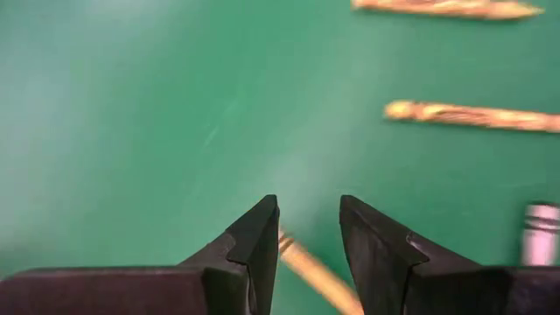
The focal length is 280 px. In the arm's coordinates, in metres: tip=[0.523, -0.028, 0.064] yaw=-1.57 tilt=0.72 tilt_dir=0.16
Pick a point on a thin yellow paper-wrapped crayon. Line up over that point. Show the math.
Thin yellow paper-wrapped crayon: pixel (315, 276)
Going straight down, the gripper lands at: (315, 228)
Offset right in the image: about -0.001 m
Offset up in the image: about -0.025 m
Image right, in the arm's axes = (cos(yaw), sin(yaw)) = (cos(-1.57), sin(-1.57)) = (0.001, -1.000)
Image up, in the arm's axes = (-sin(yaw), cos(yaw)) = (1.000, 0.001)
Move = offset right * image right + offset up * image up = -0.001 * (0.001, -1.000) + (-0.025) * (1.000, 0.001) = (-0.025, 0.001) m
Target = tip + move = (0.523, -0.028) + (-0.025, 0.001) = (0.498, -0.027) m
Length of the move = sqrt((-0.025)^2 + 0.001^2) = 0.025 m
Lined up before moving (within 0.02 m)? 0.025 >= 0.02, so no
